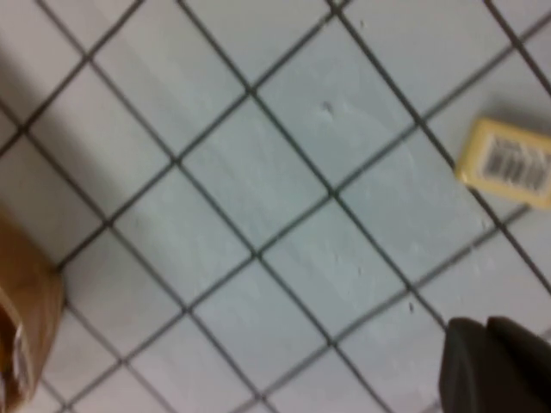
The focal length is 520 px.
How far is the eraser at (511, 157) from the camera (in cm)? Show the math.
Actual span ≈ 2.7 cm
Edges: (500, 195), (521, 128)
Span in pixels = √((521 - 500)² + (195 - 128)²) = 70 px
Depth = focal length · actual span / span in pixels = 520 · 2.7 / 70 = 20.1 cm
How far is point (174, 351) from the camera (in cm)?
24.2
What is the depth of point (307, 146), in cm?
20.9
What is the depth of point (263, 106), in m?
0.206
